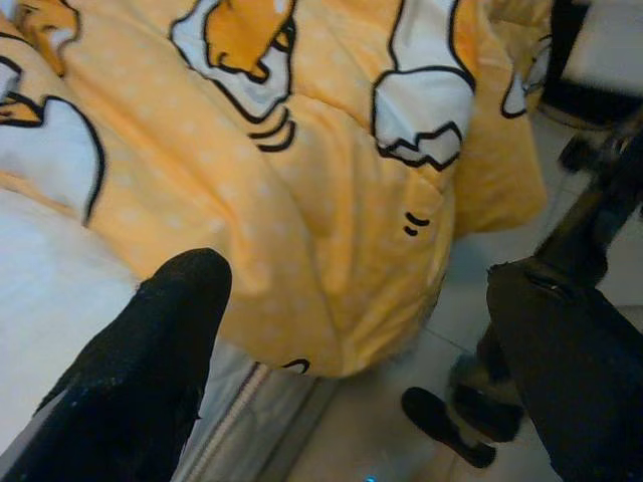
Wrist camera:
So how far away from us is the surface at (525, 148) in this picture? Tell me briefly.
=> Roughly 47.1 cm from the viewpoint.
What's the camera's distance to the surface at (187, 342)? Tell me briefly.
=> Roughly 7.5 cm from the viewpoint.
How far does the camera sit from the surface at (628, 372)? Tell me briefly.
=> About 6.1 cm from the camera.
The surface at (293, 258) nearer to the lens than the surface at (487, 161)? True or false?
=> True
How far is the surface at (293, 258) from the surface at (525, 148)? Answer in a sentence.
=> My estimate is 33.6 cm.
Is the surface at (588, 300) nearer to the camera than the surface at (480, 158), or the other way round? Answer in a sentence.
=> The surface at (588, 300) is nearer the lens.
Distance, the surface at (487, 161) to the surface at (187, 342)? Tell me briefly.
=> Estimated: 47.0 cm.
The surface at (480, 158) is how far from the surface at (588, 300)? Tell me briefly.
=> Close to 43.4 cm.
